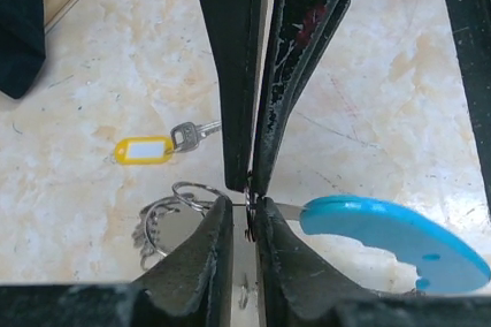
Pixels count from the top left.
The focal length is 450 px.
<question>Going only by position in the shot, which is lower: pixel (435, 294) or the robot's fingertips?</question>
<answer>pixel (435, 294)</answer>
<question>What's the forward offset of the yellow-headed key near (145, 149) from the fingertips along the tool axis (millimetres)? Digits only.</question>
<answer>144</answer>
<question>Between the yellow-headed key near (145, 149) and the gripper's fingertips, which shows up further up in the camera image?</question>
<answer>the yellow-headed key near (145, 149)</answer>
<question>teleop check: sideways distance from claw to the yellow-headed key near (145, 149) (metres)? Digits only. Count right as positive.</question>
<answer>-0.078</answer>
